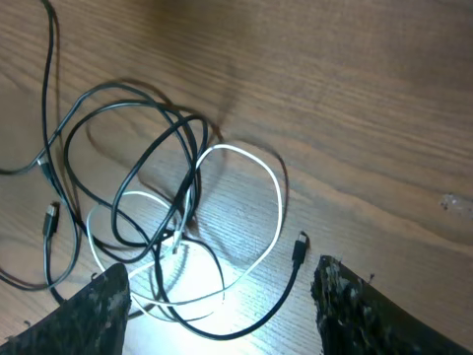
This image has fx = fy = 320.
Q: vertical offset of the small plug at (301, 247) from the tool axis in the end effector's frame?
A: down: 0.119 meters
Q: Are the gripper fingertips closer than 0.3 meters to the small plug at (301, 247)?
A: yes
